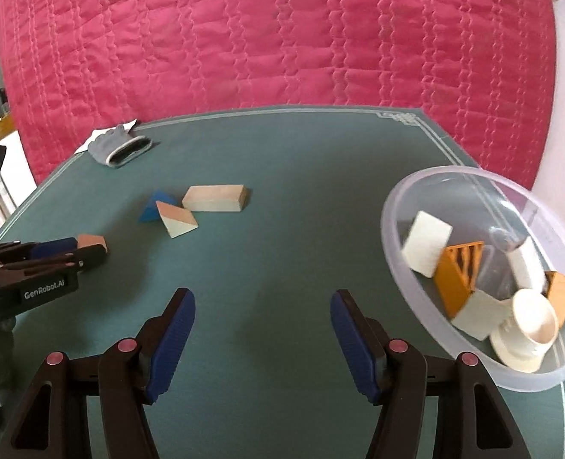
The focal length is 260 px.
How far from the camera would you say the surface at (x=200, y=322) is, in centimeters? Round it. Just the number.
=> 16
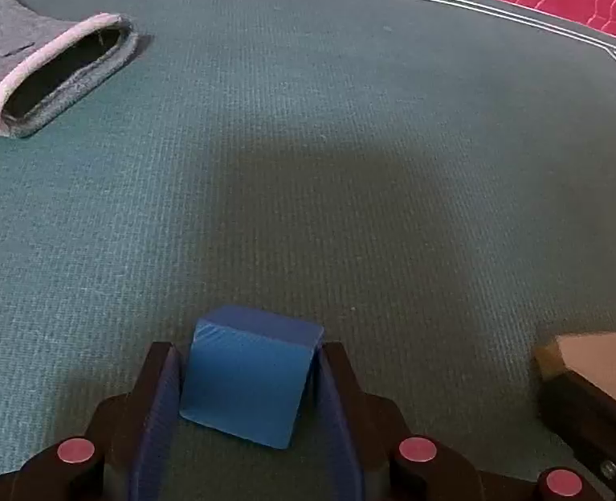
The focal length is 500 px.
How far from the camera would you say the surface at (x=417, y=382) is, in centimeters? Round it. Just the number.
=> 14
